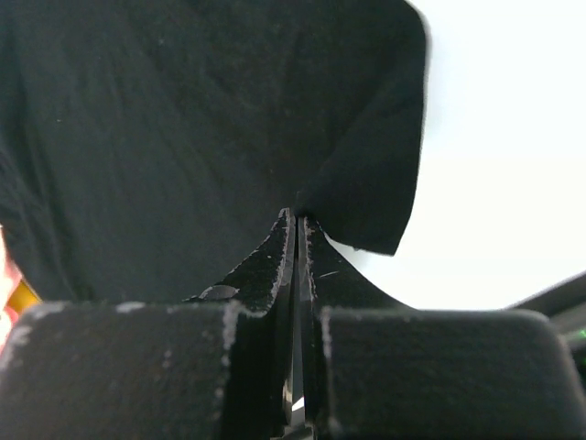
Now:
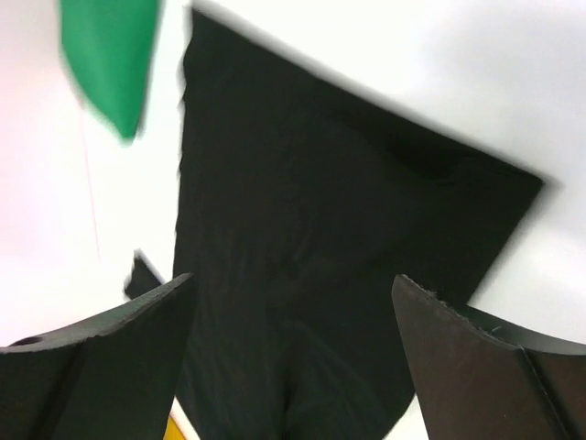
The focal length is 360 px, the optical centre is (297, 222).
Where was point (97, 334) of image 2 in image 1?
on the gripper
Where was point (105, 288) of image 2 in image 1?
out of view
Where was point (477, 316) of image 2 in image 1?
on the gripper
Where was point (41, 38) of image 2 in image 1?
out of view
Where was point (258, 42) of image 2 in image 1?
out of view
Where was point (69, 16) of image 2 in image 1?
out of view
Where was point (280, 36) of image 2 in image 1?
out of view
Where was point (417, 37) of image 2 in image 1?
out of view
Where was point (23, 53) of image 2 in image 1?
out of view
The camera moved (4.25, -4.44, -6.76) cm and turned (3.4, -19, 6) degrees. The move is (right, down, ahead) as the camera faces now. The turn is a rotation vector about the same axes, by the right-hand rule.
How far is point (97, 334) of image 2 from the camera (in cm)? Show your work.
In image 1: it moves with the camera, so can't triangulate
Depth ≈ 8.0 cm
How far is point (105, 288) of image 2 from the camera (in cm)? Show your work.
In image 1: out of view, so can't triangulate
Depth ≈ 90.4 cm
